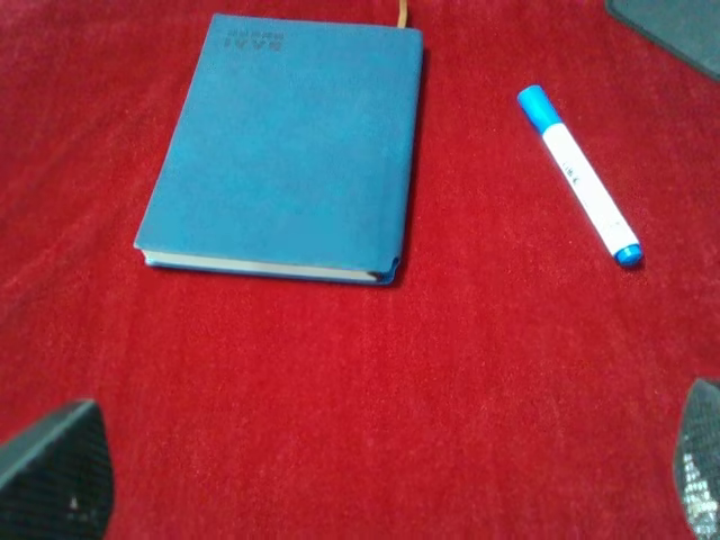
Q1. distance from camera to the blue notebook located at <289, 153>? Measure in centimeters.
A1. roughly 42.6 cm

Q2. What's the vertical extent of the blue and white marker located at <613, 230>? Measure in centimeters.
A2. roughly 1.9 cm

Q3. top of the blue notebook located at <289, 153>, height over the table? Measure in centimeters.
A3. roughly 1.7 cm

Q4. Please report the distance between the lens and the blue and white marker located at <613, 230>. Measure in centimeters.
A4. roughly 39.3 cm

